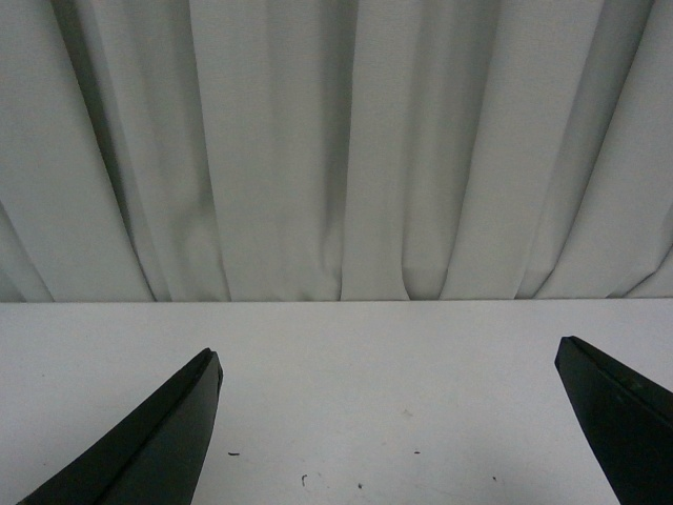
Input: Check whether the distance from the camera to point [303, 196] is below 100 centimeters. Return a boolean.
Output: true
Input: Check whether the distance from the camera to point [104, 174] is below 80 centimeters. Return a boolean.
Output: true
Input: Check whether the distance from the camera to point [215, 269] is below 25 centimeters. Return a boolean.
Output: false
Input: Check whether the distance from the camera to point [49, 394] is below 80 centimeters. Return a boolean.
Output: true
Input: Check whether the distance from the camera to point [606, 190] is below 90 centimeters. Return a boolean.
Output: true
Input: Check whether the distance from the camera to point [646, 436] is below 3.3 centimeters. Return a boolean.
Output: false
